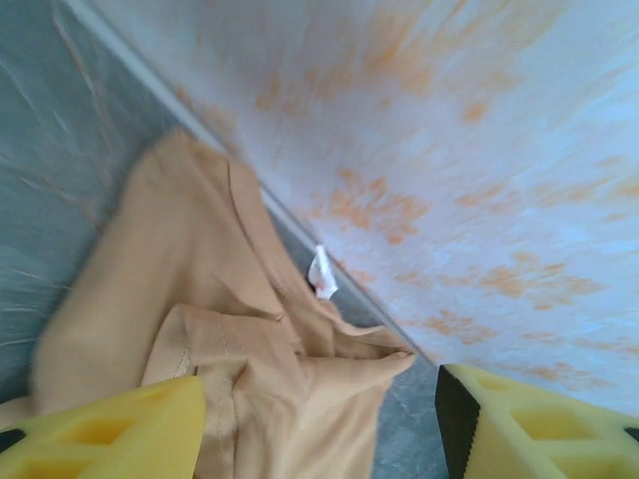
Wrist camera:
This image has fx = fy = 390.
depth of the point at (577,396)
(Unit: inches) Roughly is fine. ~12in
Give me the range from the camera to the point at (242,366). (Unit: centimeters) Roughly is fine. ~15cm
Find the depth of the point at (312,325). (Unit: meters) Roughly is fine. ~0.20m
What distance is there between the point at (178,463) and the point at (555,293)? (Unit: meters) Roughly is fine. ~0.19m
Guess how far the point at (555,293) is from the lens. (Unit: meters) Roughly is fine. ~0.20m
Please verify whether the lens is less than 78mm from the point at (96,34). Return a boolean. false
